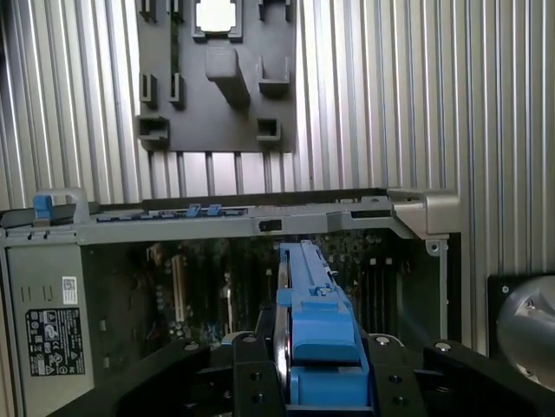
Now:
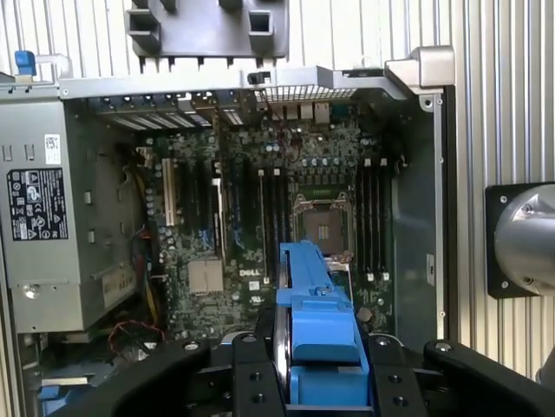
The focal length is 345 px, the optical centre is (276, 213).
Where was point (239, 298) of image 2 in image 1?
hidden
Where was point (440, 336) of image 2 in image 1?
out of view
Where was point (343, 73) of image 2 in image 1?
[352, 214]
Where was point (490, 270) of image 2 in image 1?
[492, 356]
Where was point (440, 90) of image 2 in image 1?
[447, 236]
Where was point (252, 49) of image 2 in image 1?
[259, 146]
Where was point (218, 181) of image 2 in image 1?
[227, 291]
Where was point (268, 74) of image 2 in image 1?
[279, 222]
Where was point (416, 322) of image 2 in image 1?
out of view
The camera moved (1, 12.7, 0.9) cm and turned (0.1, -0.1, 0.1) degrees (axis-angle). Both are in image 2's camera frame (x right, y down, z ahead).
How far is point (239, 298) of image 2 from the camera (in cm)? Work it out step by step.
In image 1: hidden, so can't triangulate
Estimated depth ≈ 46.2 cm
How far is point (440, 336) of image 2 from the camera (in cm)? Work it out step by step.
In image 1: out of view, so can't triangulate
Estimated depth ≈ 31.9 cm
